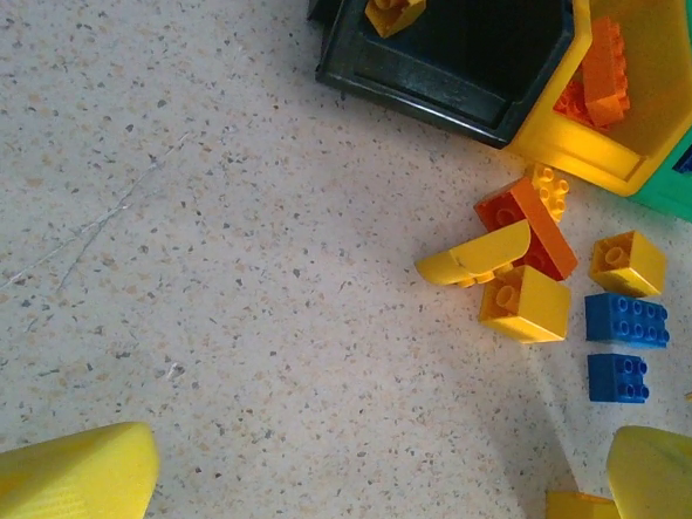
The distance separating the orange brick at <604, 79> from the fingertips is 306 mm.
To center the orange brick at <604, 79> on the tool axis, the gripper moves 147 mm to the right and 56 mm up.
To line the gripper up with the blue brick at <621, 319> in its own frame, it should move 162 mm to the right and 90 mm down.
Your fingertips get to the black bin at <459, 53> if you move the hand 50 mm to the right, 70 mm up and 267 mm forward.
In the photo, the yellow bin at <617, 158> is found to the right of the gripper.
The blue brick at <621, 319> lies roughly 271 mm from the fingertips.
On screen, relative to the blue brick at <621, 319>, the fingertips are lower.
